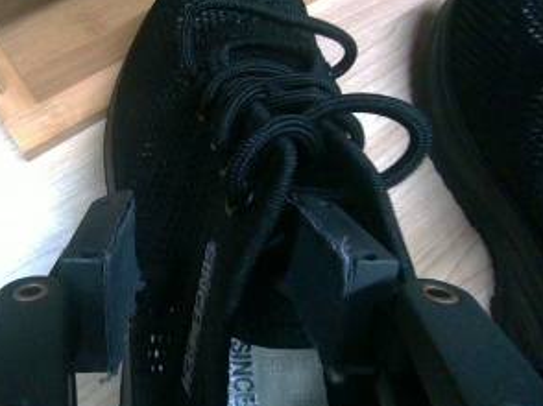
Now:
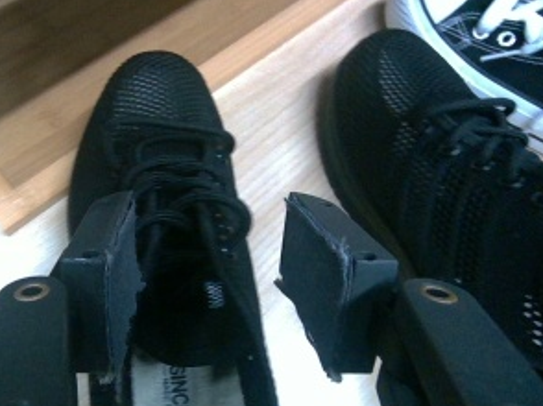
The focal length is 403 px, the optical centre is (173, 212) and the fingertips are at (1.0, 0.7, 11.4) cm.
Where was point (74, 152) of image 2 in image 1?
[119, 65]
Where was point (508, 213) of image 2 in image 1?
out of view
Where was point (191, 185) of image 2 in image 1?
[305, 101]
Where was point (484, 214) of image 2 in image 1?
out of view
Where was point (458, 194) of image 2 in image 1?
out of view
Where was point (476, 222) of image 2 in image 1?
out of view
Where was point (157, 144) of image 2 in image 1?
[249, 49]
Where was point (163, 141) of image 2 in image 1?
[256, 45]
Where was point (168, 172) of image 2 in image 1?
[271, 81]
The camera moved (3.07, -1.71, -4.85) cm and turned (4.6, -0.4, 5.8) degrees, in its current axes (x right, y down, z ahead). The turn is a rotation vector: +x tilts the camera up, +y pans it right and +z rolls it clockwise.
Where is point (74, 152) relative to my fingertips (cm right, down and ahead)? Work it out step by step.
Same point in image 1: (119, 65)
Lens distortion: small
Without the rotation = (119, 65) rotated by (-4.6, 0.4, -5.8) degrees = (111, 107)
Shift in y = 107 - 152 = -45 px
Pixels from centre = 107 - 212 = -105 px
Depth = (focal length × move down - pixels from centre × move ahead) / shift = (403 × (-1.71) - (-105) × (-4.85)) / (-45) = (-689.13 - 509.25) / (-45) = -1198.38 / (-45) = 26.6 cm
Right of the camera = (x - centre x) × depth / focal length = (74 - 173) × 26.6 / 403 = -6.5 cm
Down from the camera = (y - centre y) × depth / focal length = (152 - 212) × 26.6 / 403 = -4.0 cm
From the fingertips = (right, down, depth) - fingertips = (-6.5, -4.0, 26.6) - (1.0, 0.7, 11.4) = (-7.5, -4.7, 15.2) cm
Between the fingers? no
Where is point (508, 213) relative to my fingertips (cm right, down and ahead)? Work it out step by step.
Same point in image 1: out of view, so can't triangulate
Depth by eye ≈ 16.8 cm
Right of the camera ≈ 14.2 cm
Down from the camera ≈ 0.0 cm
From the fingertips = (right, down, depth) - fingertips = (14.2, 0.0, 16.8) - (1.0, 0.7, 11.4) = (13.2, -0.7, 5.4) cm
Between the fingers? no
